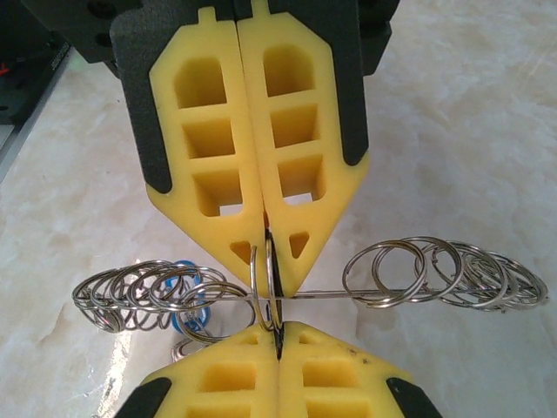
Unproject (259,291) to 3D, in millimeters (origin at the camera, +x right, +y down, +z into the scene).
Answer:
(-5, 19, 81)

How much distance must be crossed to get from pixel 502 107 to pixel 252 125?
32.6 cm

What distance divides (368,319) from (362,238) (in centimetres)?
5.6

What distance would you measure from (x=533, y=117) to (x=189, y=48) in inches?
13.51

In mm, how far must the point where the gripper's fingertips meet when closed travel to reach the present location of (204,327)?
123

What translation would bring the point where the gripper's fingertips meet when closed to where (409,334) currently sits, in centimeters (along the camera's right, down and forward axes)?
(7.7, 3.7, 10.8)

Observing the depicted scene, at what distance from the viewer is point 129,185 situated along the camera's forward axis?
26.4 centimetres

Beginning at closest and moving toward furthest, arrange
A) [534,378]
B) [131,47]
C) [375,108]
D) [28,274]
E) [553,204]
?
[131,47]
[534,378]
[28,274]
[553,204]
[375,108]

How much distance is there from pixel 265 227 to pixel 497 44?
41.6 centimetres

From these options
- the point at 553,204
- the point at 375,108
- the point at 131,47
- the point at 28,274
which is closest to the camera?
the point at 131,47

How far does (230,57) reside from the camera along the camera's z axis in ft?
0.234

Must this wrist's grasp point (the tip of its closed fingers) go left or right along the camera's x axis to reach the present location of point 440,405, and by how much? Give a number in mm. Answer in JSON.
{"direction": "right", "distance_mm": 86}

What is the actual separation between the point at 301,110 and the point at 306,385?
0.192 ft

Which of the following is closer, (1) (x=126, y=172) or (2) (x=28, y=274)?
(2) (x=28, y=274)

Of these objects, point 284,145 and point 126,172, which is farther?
point 126,172

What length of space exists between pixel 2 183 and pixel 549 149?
0.444 meters

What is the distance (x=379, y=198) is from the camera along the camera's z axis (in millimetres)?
256

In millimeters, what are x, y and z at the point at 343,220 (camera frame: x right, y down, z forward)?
(46, 6, 245)

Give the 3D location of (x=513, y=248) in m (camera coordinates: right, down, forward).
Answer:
(0.161, 0.025, 0.232)

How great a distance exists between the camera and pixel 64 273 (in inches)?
8.82

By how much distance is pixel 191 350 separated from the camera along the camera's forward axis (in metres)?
0.198

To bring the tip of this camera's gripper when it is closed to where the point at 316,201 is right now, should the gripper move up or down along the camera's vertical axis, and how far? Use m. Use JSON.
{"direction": "up", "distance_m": 0.038}

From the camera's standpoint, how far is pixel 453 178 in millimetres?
266

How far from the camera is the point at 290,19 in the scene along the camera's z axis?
0.071 meters

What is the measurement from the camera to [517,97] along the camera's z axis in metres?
0.318

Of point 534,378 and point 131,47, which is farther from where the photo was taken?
point 534,378

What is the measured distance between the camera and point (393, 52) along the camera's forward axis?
35.9cm
